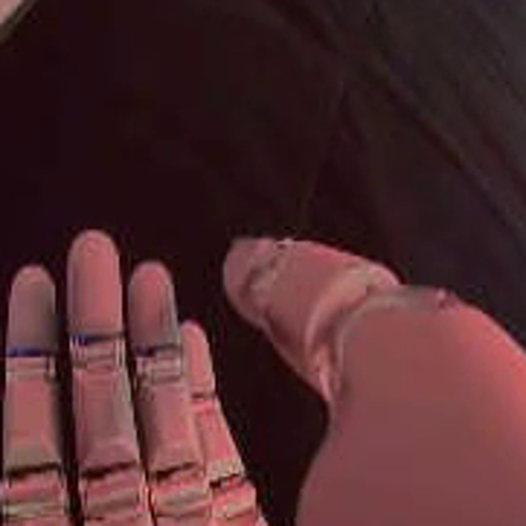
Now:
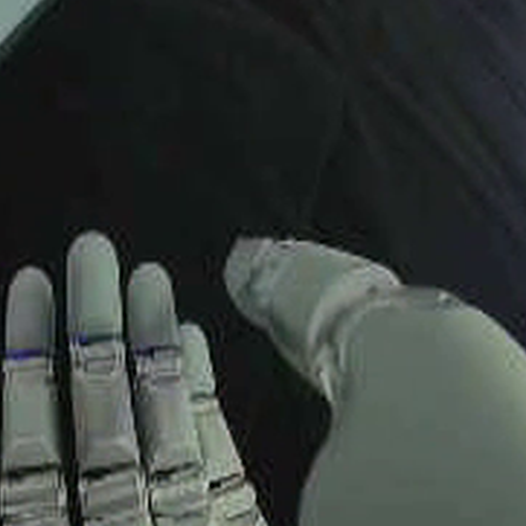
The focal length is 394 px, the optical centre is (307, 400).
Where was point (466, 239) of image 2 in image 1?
[466, 237]
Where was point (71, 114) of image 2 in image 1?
[69, 108]
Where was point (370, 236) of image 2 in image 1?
[369, 235]
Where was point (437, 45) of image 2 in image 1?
[438, 40]
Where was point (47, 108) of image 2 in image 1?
[45, 102]
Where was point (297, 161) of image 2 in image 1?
[297, 156]
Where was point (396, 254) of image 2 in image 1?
[395, 253]
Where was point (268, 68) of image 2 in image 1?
[268, 62]
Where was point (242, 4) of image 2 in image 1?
out of view
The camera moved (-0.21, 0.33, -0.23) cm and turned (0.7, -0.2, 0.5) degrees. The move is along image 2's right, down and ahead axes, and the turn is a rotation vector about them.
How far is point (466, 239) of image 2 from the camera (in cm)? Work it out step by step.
In image 1: (466, 237)
Lens distortion: too large to triangulate
Estimated depth: about 95.3 cm
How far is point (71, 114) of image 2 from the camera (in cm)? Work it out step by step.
In image 1: (69, 108)
Lens distortion: too large to triangulate
Estimated depth: about 59.2 cm
